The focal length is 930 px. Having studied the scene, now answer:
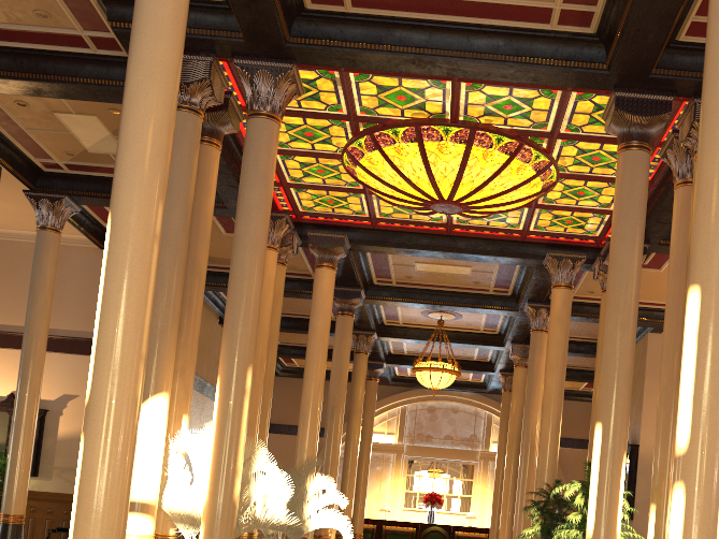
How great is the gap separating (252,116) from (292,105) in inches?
69.0

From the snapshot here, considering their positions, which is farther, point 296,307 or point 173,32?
point 296,307

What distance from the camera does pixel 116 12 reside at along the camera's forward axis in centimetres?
1030

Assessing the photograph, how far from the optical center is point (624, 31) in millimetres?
9037

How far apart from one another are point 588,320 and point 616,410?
10678 millimetres

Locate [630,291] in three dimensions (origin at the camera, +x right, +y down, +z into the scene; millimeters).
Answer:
(2791, 204, 9617)

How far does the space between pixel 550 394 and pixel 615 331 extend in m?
5.61

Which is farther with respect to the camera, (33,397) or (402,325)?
(402,325)

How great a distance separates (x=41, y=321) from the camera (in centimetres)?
1511

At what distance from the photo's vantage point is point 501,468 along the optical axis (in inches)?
1020

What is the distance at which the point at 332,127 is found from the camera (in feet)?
41.3

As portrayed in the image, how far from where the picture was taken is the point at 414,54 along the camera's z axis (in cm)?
999

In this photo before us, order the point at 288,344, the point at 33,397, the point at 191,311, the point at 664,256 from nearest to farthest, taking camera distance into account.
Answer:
1. the point at 191,311
2. the point at 33,397
3. the point at 664,256
4. the point at 288,344

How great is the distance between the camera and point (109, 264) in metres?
6.50

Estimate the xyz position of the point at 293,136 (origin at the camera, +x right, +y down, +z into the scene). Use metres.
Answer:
(-0.87, -1.68, 13.04)

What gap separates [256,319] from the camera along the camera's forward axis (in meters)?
9.96

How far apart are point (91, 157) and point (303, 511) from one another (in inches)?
241

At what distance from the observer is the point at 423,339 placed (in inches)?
925

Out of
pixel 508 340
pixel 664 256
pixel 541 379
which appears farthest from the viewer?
pixel 508 340

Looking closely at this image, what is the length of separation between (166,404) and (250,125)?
3038mm

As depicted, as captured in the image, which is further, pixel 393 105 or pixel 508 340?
pixel 508 340

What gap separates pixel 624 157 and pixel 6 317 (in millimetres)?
13212

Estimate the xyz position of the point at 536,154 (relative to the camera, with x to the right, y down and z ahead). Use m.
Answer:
(2.24, -1.45, 12.29)
